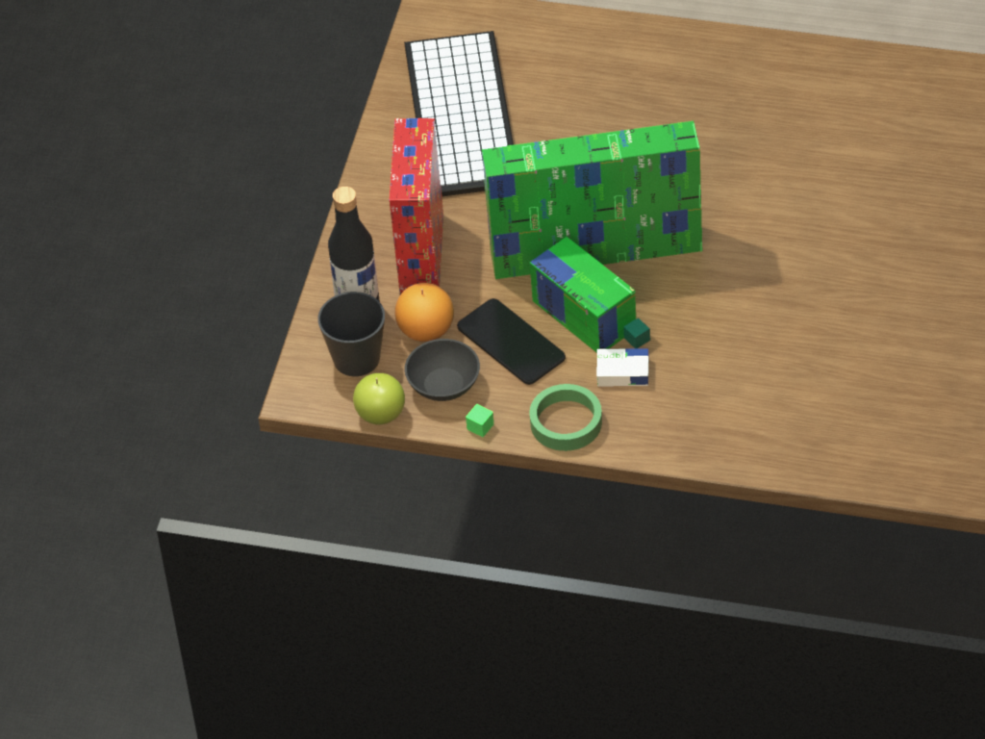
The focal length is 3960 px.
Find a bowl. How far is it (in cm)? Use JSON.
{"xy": [441, 369], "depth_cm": 529.9}
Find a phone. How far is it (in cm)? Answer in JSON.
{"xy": [511, 341], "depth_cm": 531.9}
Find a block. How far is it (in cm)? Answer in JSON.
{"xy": [637, 333], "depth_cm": 529.2}
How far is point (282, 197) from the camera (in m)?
6.490
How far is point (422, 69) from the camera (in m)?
5.649
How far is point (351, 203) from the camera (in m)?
5.200
